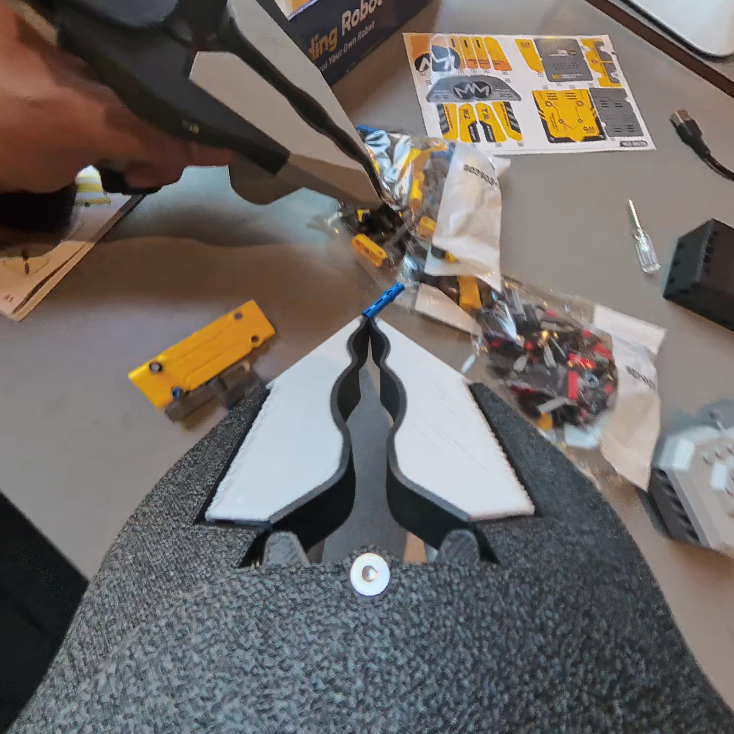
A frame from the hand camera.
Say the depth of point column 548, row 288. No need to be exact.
23 cm

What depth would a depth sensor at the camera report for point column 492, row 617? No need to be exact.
5 cm

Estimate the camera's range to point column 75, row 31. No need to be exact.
10 cm

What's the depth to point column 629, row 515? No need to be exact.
20 cm

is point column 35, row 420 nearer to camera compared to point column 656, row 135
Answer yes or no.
yes

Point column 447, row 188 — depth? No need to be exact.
21 cm

